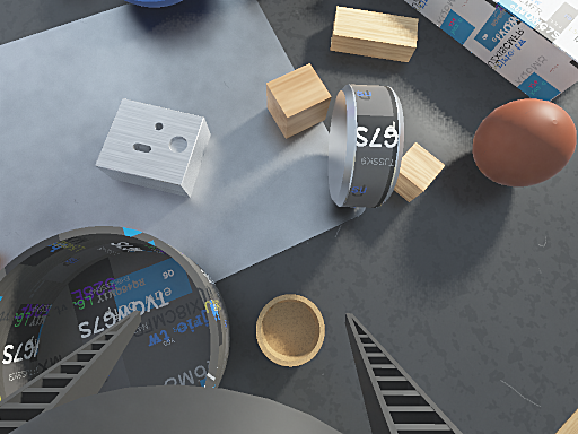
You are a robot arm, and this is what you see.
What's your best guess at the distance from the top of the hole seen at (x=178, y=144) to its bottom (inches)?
0.2
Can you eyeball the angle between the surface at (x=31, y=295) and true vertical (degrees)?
1
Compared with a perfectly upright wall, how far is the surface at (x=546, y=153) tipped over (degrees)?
52
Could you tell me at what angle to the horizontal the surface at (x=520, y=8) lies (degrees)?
0
